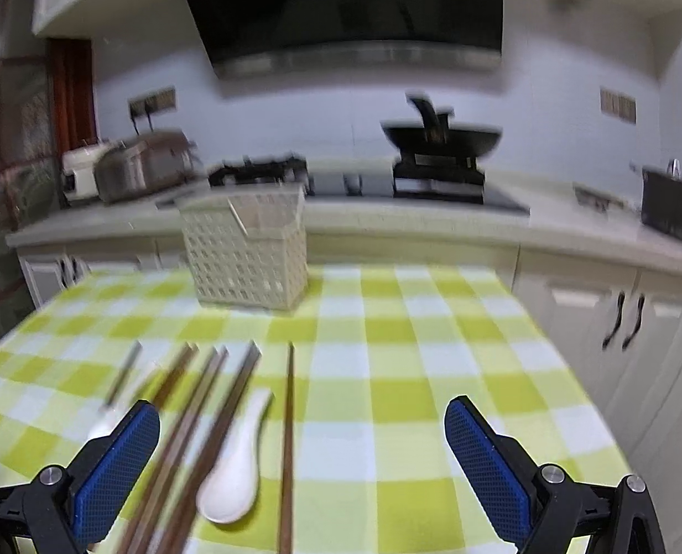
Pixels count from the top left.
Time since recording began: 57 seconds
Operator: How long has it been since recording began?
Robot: 57 seconds
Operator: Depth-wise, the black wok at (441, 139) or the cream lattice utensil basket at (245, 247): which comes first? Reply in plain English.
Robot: Of the black wok at (441, 139) and the cream lattice utensil basket at (245, 247), the camera is closer to the cream lattice utensil basket.
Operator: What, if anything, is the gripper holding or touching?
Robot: The gripper is open and isn't holding anything.
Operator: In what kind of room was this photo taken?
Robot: It was taken in a kitchen.
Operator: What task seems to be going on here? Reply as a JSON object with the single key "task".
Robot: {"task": "putting chopsticks and spoons into a basket"}
